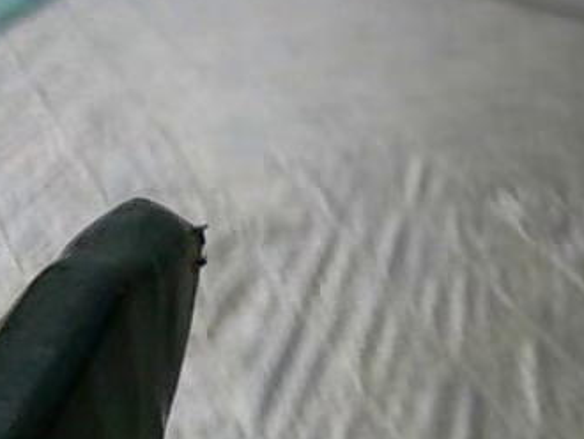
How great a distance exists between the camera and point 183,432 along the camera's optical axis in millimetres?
513

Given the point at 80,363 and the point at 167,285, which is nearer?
the point at 80,363

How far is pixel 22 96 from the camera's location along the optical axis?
0.809 m

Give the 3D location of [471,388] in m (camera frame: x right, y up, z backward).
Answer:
(0.145, -0.136, -0.573)

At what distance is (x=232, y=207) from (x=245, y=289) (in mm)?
109

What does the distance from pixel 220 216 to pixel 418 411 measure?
0.876ft

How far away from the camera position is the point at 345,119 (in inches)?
34.22

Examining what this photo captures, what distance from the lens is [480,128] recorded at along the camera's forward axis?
2.947 feet

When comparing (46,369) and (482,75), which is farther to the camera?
(482,75)

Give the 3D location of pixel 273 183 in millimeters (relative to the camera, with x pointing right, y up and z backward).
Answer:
(-18, 37, -749)

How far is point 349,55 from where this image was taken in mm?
1002

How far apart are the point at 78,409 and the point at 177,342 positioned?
3.0 cm

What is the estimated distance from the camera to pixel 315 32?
1.042 m

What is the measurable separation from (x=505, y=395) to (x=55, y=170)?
463mm

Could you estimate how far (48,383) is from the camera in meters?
0.064

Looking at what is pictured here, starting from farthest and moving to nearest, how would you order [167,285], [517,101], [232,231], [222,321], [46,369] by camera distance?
1. [517,101]
2. [232,231]
3. [222,321]
4. [167,285]
5. [46,369]

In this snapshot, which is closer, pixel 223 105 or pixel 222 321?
pixel 222 321

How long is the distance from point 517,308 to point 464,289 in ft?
0.170

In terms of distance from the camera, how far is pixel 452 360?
23.37 inches

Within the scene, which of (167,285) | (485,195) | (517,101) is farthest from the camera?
(517,101)

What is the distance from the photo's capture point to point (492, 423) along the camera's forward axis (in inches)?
21.61

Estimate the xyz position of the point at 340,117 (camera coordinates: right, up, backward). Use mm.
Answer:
(60, 122, -868)

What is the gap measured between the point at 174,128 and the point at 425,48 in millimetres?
441
